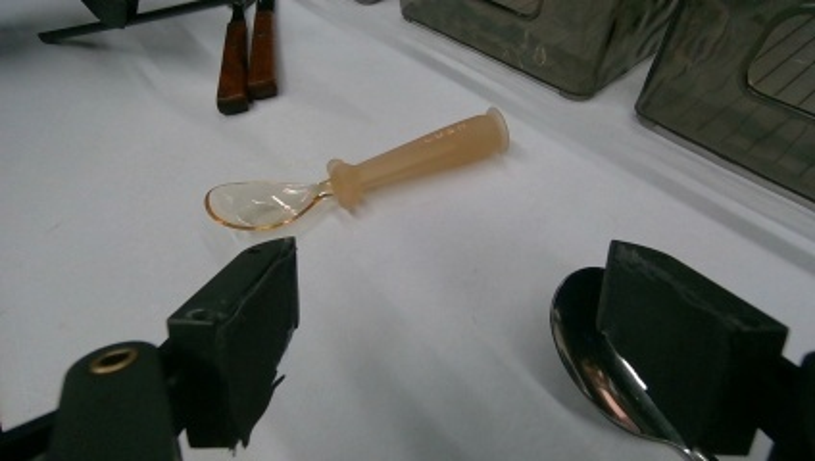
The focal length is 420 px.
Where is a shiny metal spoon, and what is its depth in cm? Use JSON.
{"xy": [606, 379], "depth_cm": 11.0}
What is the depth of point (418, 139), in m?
0.185
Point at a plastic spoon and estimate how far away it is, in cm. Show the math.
Location: (256, 206)
Endpoints: (213, 218), (507, 134)
Apparent span = √((507 - 213)² + (218 - 134)²) = 306 px
Physical span ≈ 13.3 cm
Distance from the camera = focal length × physical span / apparent span = 420 × 13.3 / 306 = 18.3 cm
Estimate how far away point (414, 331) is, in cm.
14.1
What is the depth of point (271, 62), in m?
0.245
